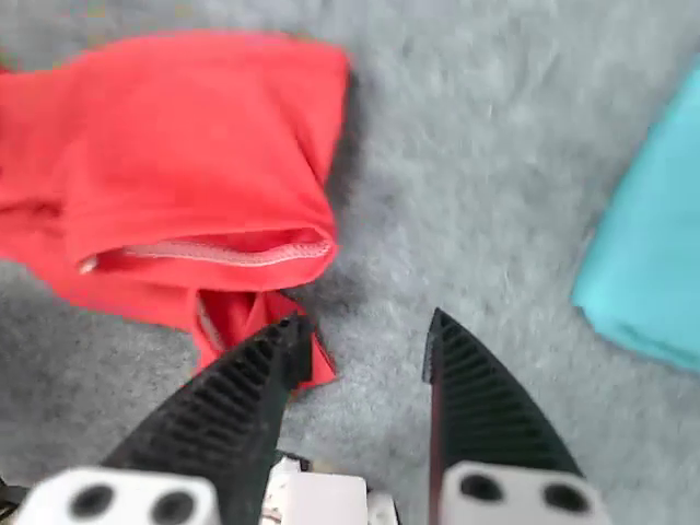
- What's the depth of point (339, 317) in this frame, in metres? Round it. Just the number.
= 0.26
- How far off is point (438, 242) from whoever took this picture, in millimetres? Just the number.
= 245
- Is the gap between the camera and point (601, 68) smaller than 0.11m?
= Nope
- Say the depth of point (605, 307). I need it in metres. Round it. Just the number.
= 0.23
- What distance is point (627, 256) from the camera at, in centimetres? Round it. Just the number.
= 22
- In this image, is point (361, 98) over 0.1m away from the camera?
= Yep
